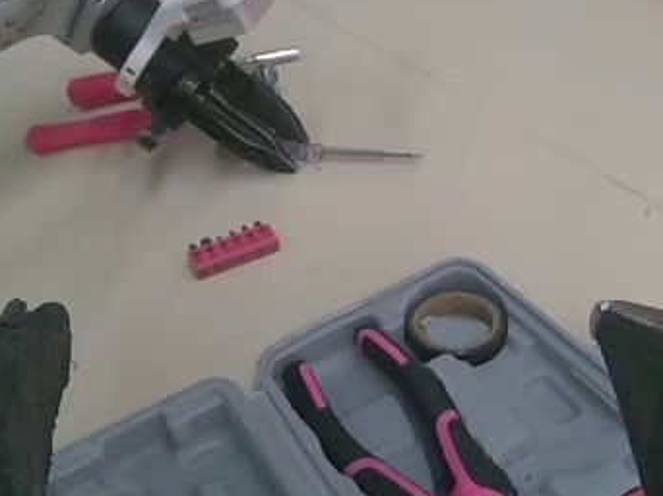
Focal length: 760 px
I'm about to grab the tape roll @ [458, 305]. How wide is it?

43 mm

